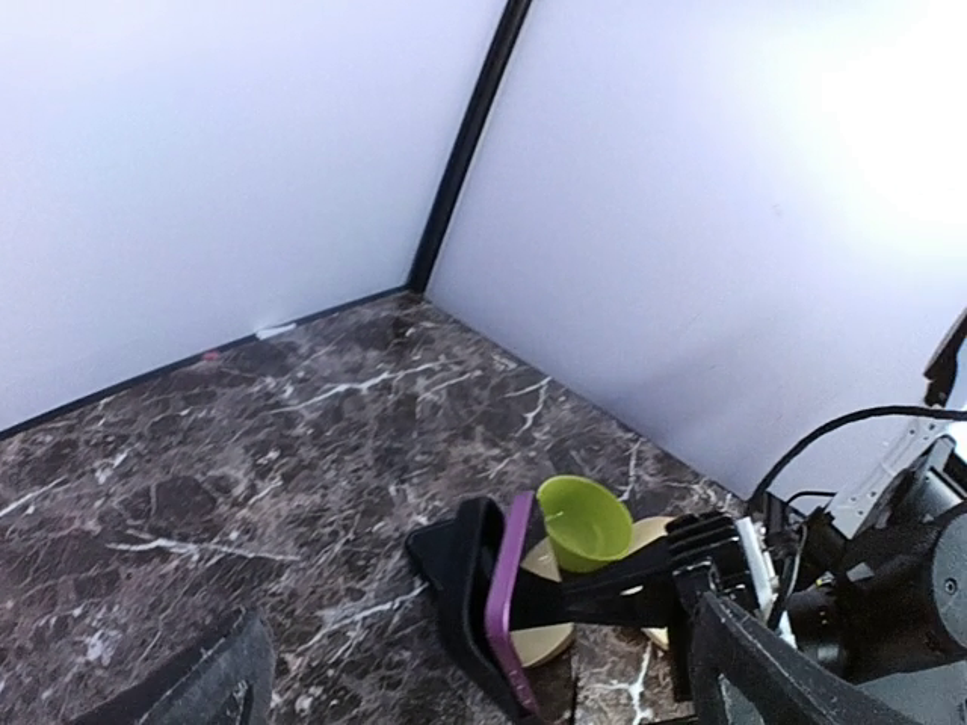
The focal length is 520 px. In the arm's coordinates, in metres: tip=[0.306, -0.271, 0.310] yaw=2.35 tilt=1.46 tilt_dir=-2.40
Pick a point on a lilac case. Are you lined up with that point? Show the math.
Lilac case: at (511, 544)
Spot straight below the gripper: below the image
Gap right in the image ≈ 0.029 m
Gap up in the image ≈ 0.070 m
Image right, in the arm's axes = (cos(yaw), sin(yaw)) = (cos(2.35), sin(2.35)) = (-0.703, 0.711)
Image up, in the arm's axes = (-sin(yaw), cos(yaw)) = (-0.711, -0.703)
Move = gap right × image right + gap up × image up = 0.029 × (-0.703, 0.711) + 0.070 × (-0.711, -0.703) = (-0.070, -0.029) m
New position = tip + move = (0.306, -0.271) + (-0.070, -0.029) = (0.236, -0.300) m
Distance to move = √((-0.070)² + (-0.029)²) = 0.076 m
Lined up (within 0.02 m)? 0.076 ≥ 0.02, so no
